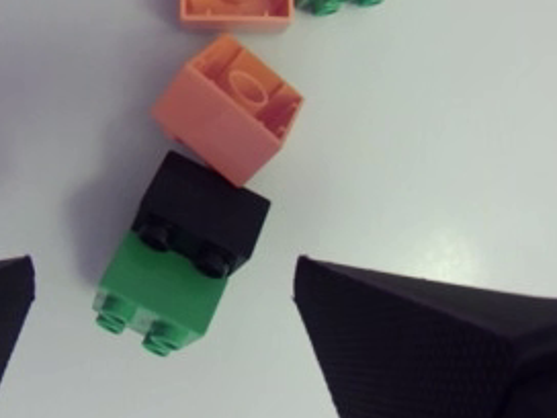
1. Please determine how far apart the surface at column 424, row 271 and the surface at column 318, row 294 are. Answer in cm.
Around 7.9 centimetres, point to point.
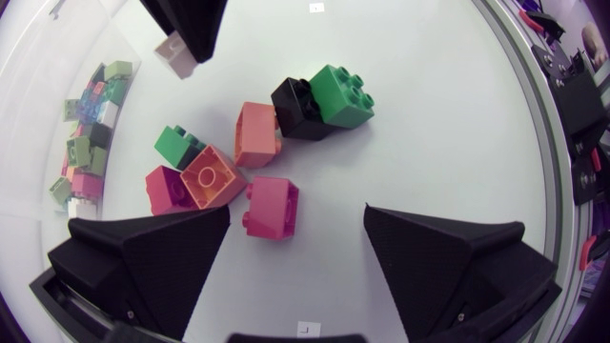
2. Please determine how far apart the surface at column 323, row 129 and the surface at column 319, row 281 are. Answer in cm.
Around 9.5 centimetres, point to point.
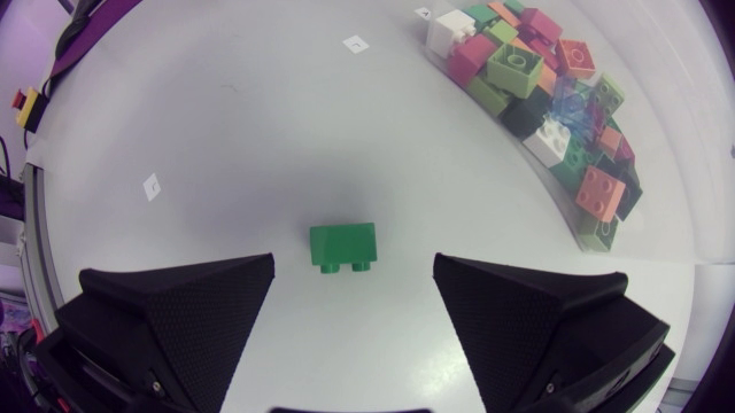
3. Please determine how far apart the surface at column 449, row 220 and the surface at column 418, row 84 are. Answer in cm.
Around 10.3 centimetres, point to point.
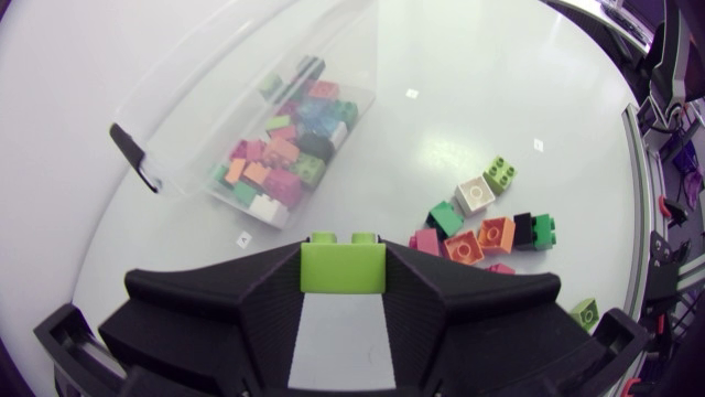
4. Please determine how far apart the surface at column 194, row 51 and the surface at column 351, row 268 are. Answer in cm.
Around 28.1 centimetres, point to point.
